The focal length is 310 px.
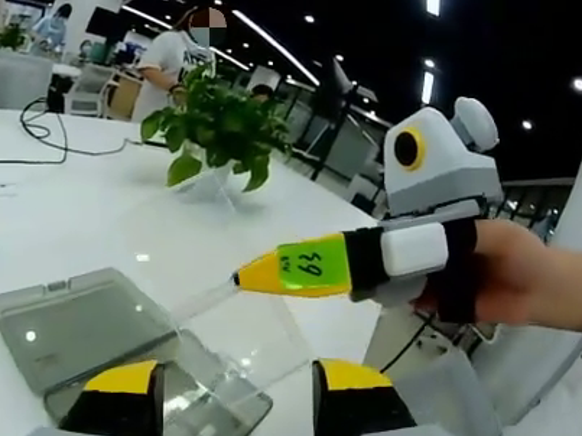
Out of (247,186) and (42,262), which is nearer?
(42,262)

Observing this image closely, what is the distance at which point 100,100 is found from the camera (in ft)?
7.961

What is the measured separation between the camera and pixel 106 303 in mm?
263

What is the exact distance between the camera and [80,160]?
1.902ft

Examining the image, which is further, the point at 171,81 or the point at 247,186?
the point at 171,81

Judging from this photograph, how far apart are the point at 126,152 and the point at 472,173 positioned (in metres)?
0.878

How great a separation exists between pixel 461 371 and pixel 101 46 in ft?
13.754

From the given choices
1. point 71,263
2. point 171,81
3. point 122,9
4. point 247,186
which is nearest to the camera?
point 71,263

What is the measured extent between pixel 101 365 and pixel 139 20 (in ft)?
19.605

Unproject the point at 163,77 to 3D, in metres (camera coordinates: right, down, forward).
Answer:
(-0.593, -0.704, 1.285)

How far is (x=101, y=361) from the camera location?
0.197 metres

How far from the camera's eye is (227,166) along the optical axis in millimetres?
730

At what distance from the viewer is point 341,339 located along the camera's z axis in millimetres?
476

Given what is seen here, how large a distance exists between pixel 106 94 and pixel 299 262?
3572 millimetres

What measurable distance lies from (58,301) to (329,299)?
1.578ft

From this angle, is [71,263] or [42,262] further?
[71,263]

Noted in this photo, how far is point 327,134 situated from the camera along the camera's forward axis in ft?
7.063

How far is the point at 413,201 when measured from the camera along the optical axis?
0.196 meters

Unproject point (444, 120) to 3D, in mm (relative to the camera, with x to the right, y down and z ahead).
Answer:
(101, -62, 173)

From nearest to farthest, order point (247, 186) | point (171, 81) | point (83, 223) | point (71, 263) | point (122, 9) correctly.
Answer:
point (71, 263), point (83, 223), point (247, 186), point (171, 81), point (122, 9)

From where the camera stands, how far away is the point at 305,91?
535.8 centimetres

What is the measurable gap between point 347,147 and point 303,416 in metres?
6.045

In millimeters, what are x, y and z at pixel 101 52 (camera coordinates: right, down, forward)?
(-2211, -2107, 2810)
